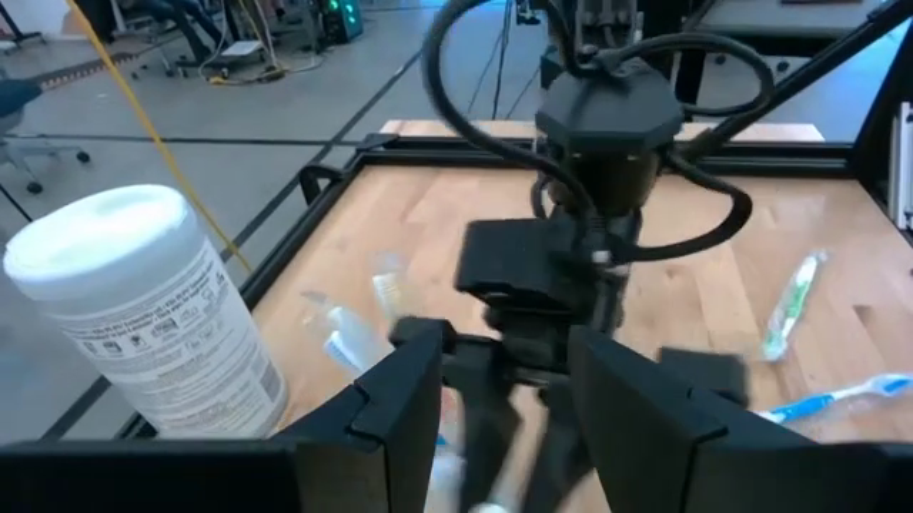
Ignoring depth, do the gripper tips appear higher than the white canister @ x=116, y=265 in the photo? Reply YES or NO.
NO.
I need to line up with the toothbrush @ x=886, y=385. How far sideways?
Roughly 342 millimetres to the right for the toothbrush @ x=886, y=385.
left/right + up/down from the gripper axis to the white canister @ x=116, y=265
The alignment correction needed for the white canister @ x=116, y=265 in gripper coordinates is 213 millimetres to the left and 39 millimetres down.
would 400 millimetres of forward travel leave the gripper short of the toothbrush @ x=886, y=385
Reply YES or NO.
NO.
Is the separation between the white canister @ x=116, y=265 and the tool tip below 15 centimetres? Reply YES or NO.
NO.
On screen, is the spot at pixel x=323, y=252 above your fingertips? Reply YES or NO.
YES.
